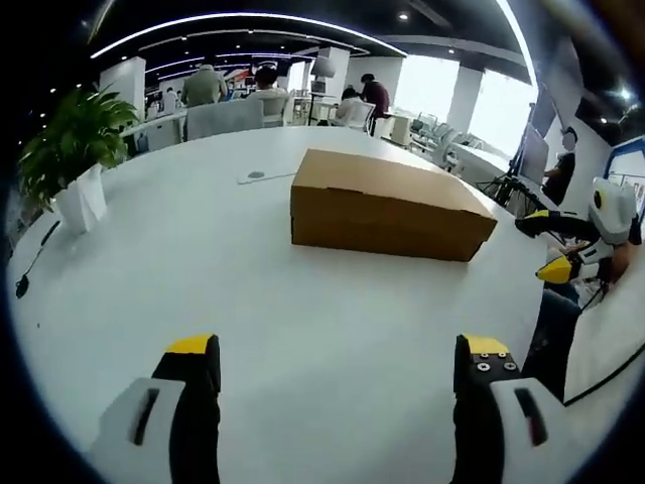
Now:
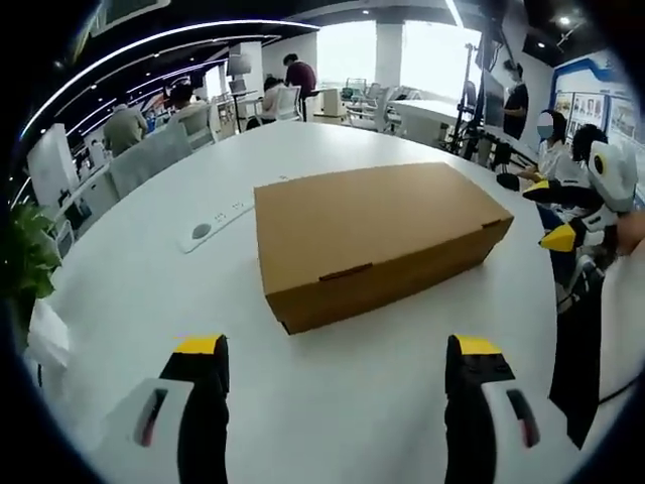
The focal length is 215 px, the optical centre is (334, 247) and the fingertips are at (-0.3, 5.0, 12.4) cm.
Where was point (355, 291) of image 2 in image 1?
[348, 214]
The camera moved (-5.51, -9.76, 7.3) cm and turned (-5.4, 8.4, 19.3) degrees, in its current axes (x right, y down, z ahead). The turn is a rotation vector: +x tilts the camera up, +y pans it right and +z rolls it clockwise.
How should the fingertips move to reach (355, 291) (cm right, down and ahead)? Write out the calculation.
In image 1: (348, 214)
Lens distortion: small
Without the rotation = (348, 214) rotated by (5.4, -8.4, -19.3) degrees = (301, 195)
Shift in y = 195 − 291 = -96 px
Pixels from centre = 195 − 247 = -52 px
Depth = (focal length × move down − pixels from centre × move ahead) ÷ shift = (215 × (-9.76) − (-52) × 7.3) ÷ (-96) = (-2098.4 − (-379.6)) ÷ (-96) = -1718.8 ÷ (-96) = 17.9 cm
Right of the camera = (x − centre x) × depth ÷ focal length = (355 − 334) × 17.9 ÷ 215 = 1.7 cm
Down from the camera = (y − centre y) × depth ÷ focal length = (291 − 247) × 17.9 ÷ 215 = 3.7 cm
From the fingertips = (right, down, depth) − fingertips = (1.7, 3.7, 17.9) − (-0.3, 5.0, 12.4) = (2.0, -1.3, 5.5) cm
Would the fingertips close on that exact spot? no
